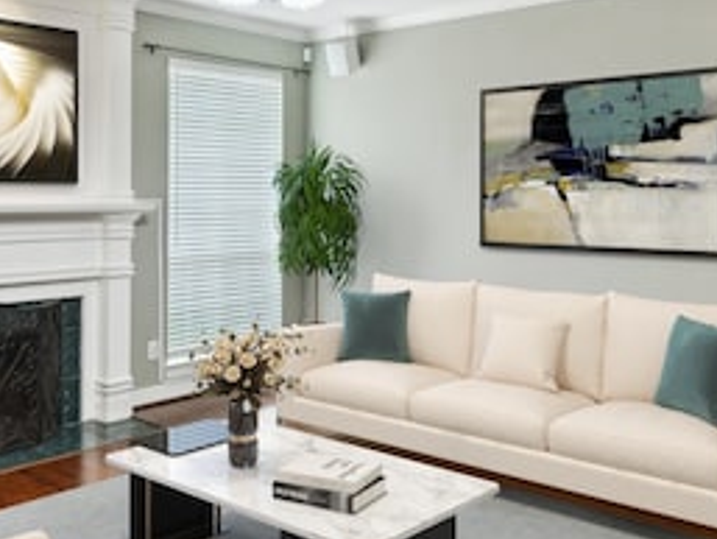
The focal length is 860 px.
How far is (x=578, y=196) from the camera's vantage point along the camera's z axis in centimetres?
547

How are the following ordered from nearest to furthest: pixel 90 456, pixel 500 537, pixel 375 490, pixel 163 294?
pixel 375 490
pixel 500 537
pixel 90 456
pixel 163 294

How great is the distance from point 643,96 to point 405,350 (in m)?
2.01

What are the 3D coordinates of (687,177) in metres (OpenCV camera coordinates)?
(1.78, -0.54, 5.11)

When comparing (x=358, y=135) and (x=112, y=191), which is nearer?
(x=112, y=191)

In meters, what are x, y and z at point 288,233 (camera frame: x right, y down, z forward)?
(-0.53, -0.28, 6.31)

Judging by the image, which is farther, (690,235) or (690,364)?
(690,235)

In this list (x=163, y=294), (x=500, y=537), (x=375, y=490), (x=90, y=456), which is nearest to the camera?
(x=375, y=490)

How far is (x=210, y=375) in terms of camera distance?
317 centimetres

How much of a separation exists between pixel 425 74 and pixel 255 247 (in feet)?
5.68

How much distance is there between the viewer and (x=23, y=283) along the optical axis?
4591 mm

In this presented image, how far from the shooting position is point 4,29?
173 inches

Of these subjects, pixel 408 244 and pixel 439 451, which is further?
pixel 408 244

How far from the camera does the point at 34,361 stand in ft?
15.4

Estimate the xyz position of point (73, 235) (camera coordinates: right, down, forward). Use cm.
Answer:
(-167, -19, 485)

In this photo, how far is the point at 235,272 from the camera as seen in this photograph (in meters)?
6.15

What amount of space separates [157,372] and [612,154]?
10.2 ft

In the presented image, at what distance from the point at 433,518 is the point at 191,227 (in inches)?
134

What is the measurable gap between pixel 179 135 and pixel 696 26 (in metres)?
3.14

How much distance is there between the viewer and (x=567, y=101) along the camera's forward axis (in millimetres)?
5457

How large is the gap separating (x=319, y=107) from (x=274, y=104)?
0.41 meters

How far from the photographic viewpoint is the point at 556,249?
18.4 feet

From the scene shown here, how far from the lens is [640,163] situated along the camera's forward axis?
207 inches
